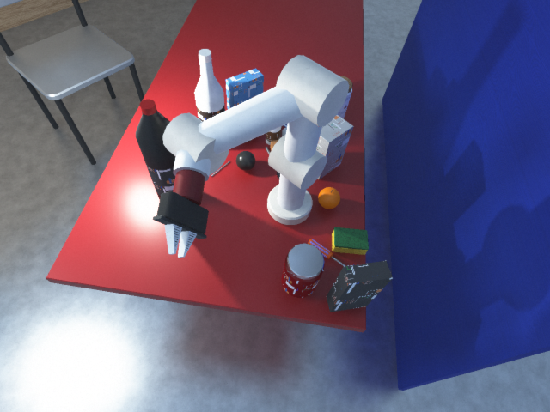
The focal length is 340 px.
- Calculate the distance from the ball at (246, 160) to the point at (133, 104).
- 150.0 centimetres
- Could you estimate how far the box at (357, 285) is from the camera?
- 66.0 centimetres
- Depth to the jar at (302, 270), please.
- 71.3 centimetres
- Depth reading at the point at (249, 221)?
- 91.5 centimetres
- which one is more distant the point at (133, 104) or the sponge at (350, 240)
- the point at (133, 104)
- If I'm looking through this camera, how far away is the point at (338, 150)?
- 95.9 centimetres
